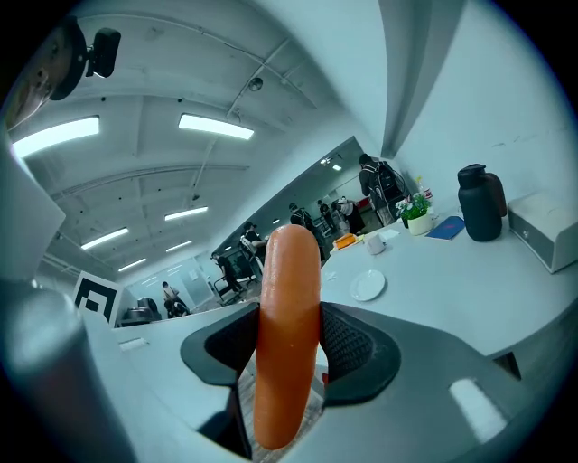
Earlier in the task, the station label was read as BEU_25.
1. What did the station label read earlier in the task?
BEU_25
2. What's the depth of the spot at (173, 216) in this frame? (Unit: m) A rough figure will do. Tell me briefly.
2.7 m, roughly.
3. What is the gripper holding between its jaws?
an orange sausage
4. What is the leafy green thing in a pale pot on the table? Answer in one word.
plant
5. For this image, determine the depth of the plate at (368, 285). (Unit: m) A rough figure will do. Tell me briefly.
Estimated at 0.4 m.
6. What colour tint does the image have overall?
bluish-green (teal)
